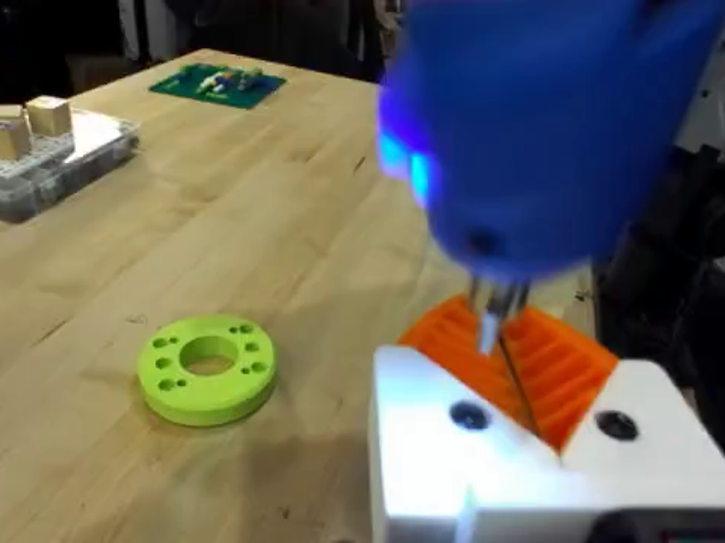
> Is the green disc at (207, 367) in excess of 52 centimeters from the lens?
No
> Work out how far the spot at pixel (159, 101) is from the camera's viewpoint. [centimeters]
83.1 centimeters
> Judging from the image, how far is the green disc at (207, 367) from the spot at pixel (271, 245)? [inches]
7.1 inches
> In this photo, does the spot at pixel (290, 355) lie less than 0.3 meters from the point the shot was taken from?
No
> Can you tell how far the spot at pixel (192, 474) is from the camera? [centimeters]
32.3 centimeters
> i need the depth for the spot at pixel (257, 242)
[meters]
0.543 meters
